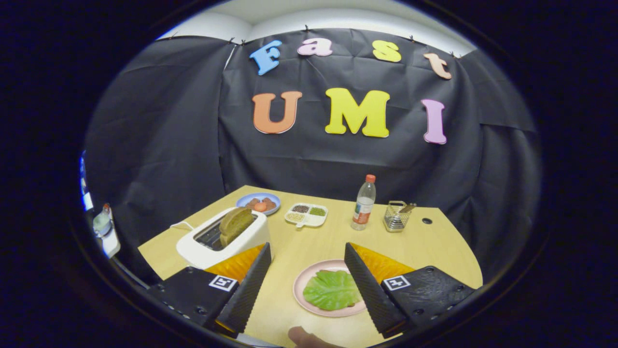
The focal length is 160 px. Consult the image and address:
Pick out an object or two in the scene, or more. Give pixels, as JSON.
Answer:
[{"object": "square white fiducial marker", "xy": [223, 282]}]

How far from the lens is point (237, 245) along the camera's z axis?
0.222 meters

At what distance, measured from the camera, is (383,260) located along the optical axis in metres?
0.098

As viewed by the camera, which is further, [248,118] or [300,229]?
[248,118]

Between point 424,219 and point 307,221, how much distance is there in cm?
52.7

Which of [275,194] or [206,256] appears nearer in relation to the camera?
[206,256]

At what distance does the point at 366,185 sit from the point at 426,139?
599 mm

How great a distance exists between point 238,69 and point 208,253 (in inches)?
47.49

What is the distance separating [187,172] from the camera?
27.08 inches

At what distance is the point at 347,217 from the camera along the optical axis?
610mm

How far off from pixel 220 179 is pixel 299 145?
593 millimetres

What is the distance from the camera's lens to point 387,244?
1.418 feet

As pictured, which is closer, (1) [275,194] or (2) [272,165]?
(1) [275,194]

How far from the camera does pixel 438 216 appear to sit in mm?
550

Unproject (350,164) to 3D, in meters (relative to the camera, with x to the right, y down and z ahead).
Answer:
(0.205, -0.081, 0.850)

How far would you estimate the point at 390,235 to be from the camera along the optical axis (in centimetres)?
47.9

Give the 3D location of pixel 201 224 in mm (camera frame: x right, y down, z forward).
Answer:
(-455, 219, 478)

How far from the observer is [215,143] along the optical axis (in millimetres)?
842
